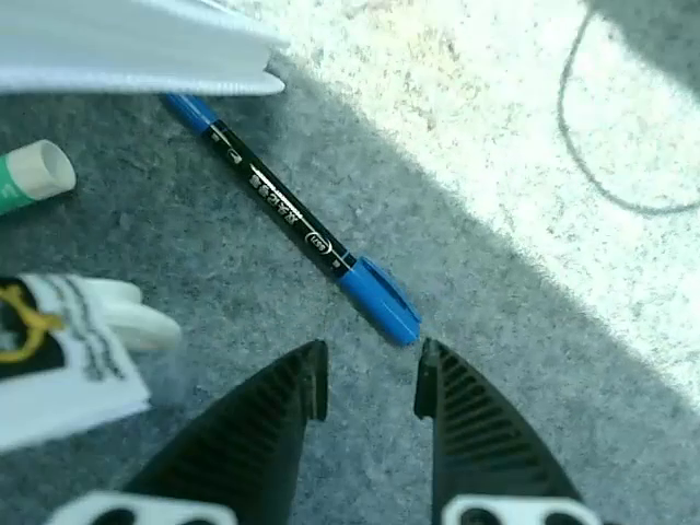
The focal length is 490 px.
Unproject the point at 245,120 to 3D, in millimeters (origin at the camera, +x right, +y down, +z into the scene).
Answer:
(-46, -56, 195)

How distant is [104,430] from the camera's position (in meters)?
0.209

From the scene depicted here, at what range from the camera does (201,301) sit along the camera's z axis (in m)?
0.203

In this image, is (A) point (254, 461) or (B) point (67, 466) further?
(B) point (67, 466)

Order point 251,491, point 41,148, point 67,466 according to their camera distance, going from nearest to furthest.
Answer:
point 251,491, point 41,148, point 67,466

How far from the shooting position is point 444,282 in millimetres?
209

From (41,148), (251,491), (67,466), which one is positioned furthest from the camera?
(67,466)

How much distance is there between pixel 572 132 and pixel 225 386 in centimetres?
17.9

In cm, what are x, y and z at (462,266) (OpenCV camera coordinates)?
(4.2, 0.1, 20.8)

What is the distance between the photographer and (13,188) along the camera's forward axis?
17.3 centimetres

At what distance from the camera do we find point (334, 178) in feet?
0.656

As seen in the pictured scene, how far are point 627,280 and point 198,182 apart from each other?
18.5 cm

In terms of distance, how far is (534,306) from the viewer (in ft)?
0.698

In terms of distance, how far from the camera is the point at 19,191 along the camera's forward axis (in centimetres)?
17.4

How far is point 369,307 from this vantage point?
0.669 ft

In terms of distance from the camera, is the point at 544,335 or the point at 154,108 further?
the point at 544,335

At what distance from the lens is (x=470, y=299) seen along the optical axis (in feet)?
0.691

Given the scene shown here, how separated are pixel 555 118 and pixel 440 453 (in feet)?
0.530

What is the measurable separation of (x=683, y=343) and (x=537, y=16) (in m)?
0.154

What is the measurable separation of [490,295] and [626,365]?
7.0cm

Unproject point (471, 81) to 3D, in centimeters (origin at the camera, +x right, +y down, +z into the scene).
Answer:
(4.4, -7.3, 19.9)

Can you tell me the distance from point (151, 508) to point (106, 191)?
0.156 meters

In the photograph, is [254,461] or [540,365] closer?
[254,461]
